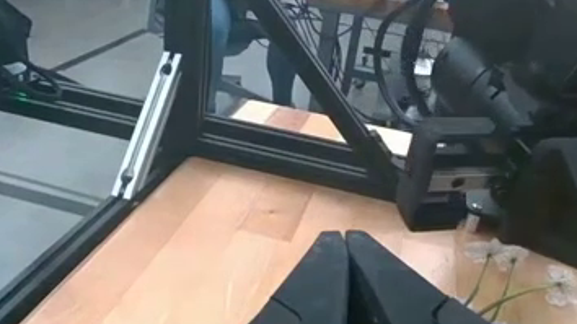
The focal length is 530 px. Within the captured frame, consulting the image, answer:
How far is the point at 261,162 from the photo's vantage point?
549 millimetres

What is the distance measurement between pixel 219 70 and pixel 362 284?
1.582 ft

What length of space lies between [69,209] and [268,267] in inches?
59.00

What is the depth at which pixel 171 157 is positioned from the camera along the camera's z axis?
1.772 ft

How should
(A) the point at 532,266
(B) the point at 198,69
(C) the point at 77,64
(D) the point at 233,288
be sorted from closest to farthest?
(D) the point at 233,288, (A) the point at 532,266, (B) the point at 198,69, (C) the point at 77,64

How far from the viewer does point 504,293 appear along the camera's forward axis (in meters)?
0.417

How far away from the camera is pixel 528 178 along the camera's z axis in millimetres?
232

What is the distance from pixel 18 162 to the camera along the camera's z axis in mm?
1974

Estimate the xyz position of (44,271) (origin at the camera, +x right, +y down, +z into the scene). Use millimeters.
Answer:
(-172, 77, 376)

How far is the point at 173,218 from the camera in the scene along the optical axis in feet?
1.503

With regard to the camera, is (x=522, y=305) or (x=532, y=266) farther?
(x=532, y=266)

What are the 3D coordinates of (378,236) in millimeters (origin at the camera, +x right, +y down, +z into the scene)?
(81, 67, 471)

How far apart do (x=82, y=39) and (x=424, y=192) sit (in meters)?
3.405

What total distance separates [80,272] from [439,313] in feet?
1.189

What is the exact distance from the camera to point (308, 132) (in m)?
0.610

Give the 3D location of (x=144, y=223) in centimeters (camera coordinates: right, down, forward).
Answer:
(-12.1, 5.2, 44.6)

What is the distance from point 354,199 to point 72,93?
347mm

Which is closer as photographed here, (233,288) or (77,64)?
(233,288)

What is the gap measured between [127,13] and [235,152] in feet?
12.248

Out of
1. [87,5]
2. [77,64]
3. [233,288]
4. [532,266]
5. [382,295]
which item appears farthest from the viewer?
[87,5]

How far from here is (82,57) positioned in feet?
9.970

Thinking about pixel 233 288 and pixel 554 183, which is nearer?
pixel 554 183

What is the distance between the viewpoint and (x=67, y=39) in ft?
10.651
